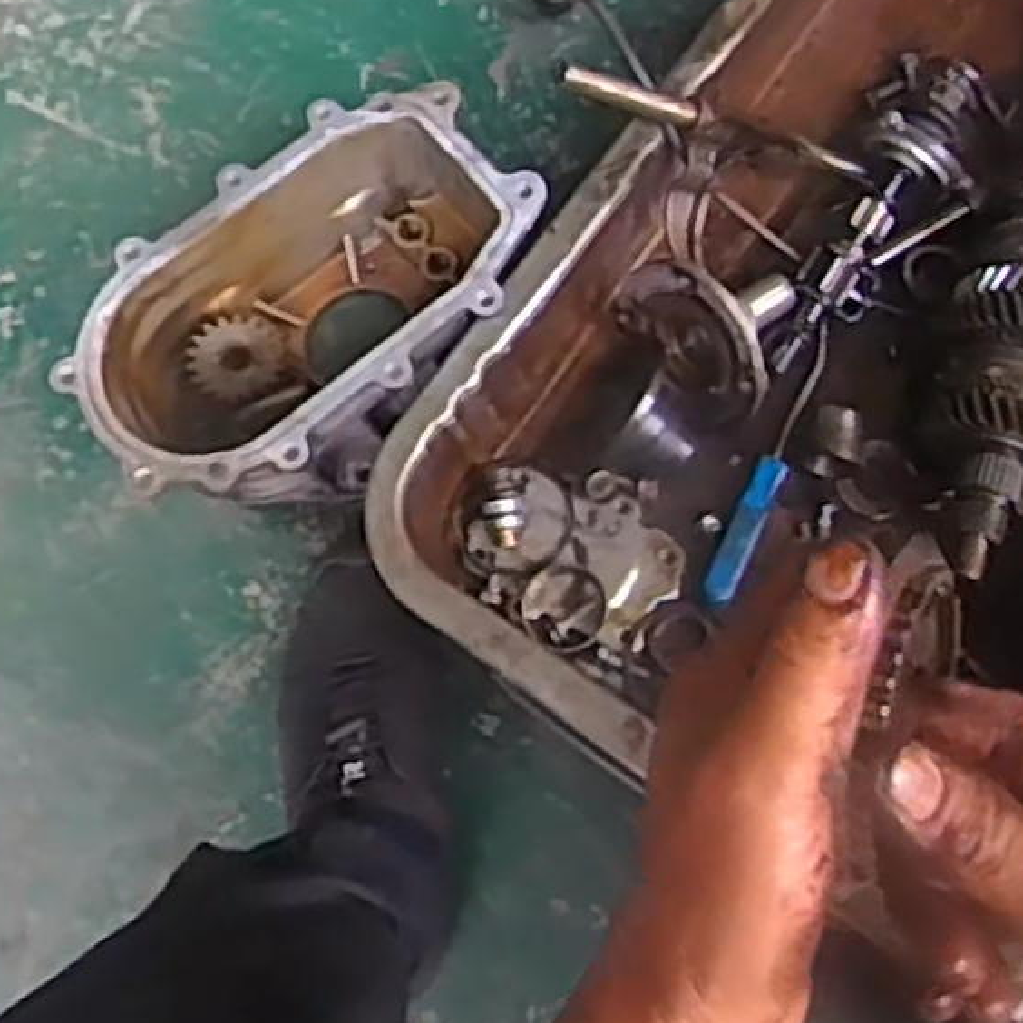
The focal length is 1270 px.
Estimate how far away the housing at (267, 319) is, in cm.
78.3
